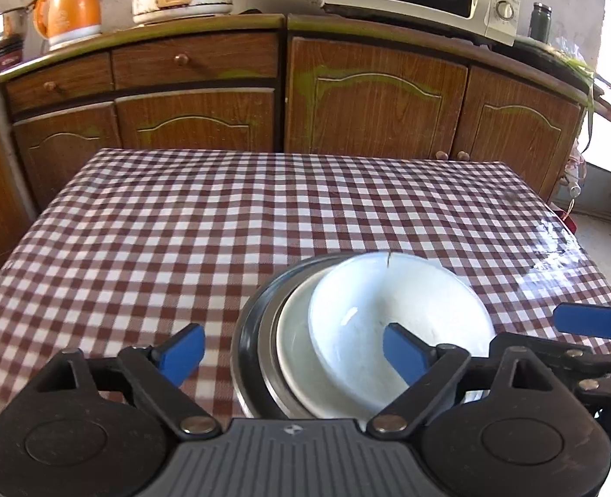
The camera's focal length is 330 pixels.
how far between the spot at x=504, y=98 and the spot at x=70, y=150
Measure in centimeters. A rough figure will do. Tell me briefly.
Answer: The distance separating the spot at x=504, y=98 and the spot at x=70, y=150 is roughly 103 centimetres.
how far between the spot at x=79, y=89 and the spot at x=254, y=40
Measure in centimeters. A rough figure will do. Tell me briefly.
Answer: The distance separating the spot at x=79, y=89 and the spot at x=254, y=40 is roughly 42 centimetres.
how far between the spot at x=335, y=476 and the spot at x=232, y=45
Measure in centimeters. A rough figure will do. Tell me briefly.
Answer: The distance separating the spot at x=335, y=476 and the spot at x=232, y=45 is roughly 66 centimetres.
